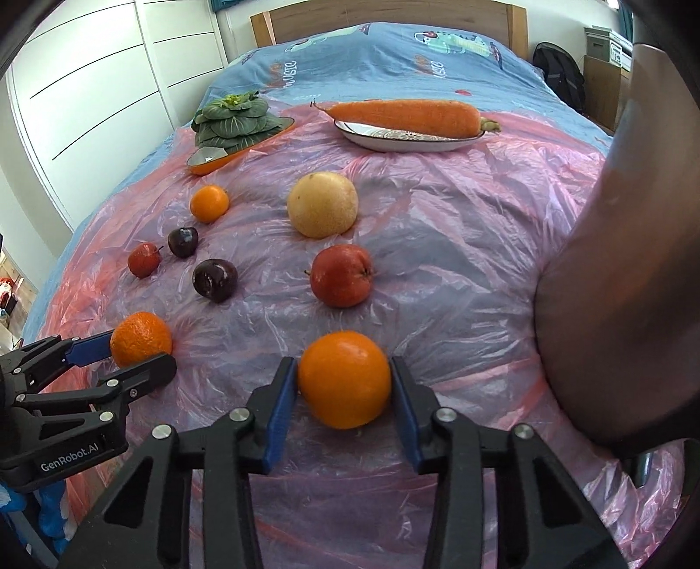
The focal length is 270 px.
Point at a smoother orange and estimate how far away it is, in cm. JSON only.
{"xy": [344, 379], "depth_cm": 9.4}
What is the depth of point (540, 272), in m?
0.142
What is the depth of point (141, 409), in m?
0.119
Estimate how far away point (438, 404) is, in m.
0.081
